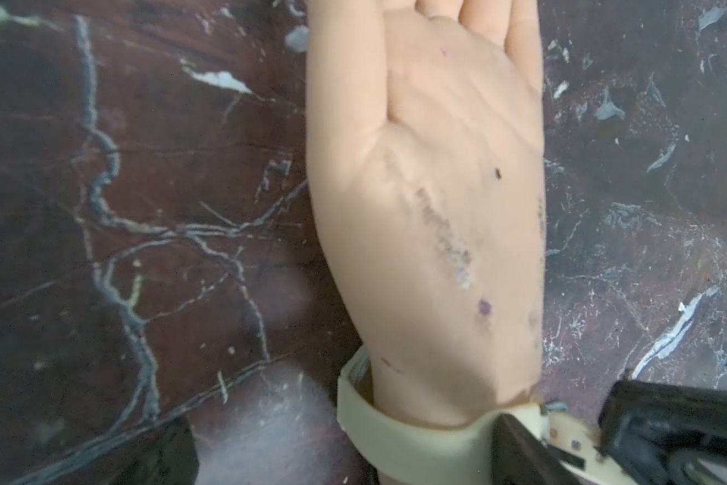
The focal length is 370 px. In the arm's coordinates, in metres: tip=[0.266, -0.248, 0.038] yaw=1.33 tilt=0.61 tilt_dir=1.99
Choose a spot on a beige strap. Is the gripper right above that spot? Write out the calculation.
Beige strap: at (441, 460)
Spot straight below the gripper: (301, 383)
Gap right in the picture ≈ 0.019 m
Gap up in the picture ≈ -0.003 m
Picture right, in the arm's axes = (cos(yaw), sin(yaw)) = (cos(1.33), sin(1.33)) = (0.238, 0.971)
Picture up, in the arm's axes = (-sin(yaw), cos(yaw)) = (-0.971, 0.238)
Move = gap right × picture right + gap up × picture up = 0.019 × (0.238, 0.971) + (-0.003) × (-0.971, 0.238) = (0.007, 0.018) m
Target = tip + move = (0.266, -0.248) + (0.007, 0.018) = (0.273, -0.230) m
Distance to move = √(0.007² + 0.018²) = 0.019 m
Lined up (within 0.02 m)? 0.019 < 0.02, so yes
